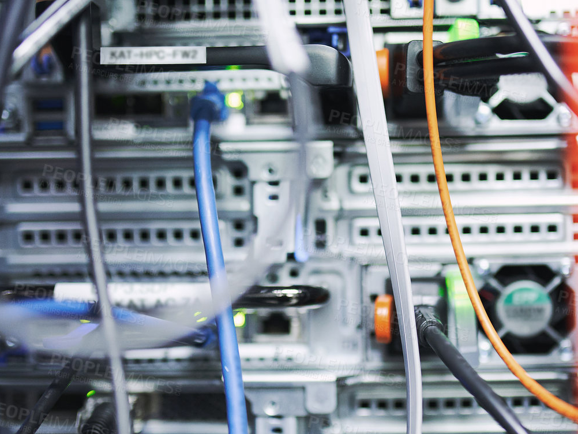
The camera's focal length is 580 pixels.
The white label located at (x=138, y=294) lies at roughly 8.5 inches from the camera.
The range from the camera to the cooling fan located at (x=529, y=307) is 9.0 inches.
The depth of the point at (x=144, y=430) is 9.3 inches.
The depth of the point at (x=470, y=21) is 9.1 inches.
The estimated distance from the white label located at (x=138, y=294) to the cooling fan located at (x=529, y=307) is 6.0 inches.
By my estimate, the point at (x=185, y=429) is 9.4 inches from the camera.
Going straight from the point at (x=470, y=21) to the point at (x=185, y=429) covers 8.0 inches.
Measured in 3D, the distance from the point at (x=144, y=430) to the point at (x=176, y=392) is 0.8 inches.
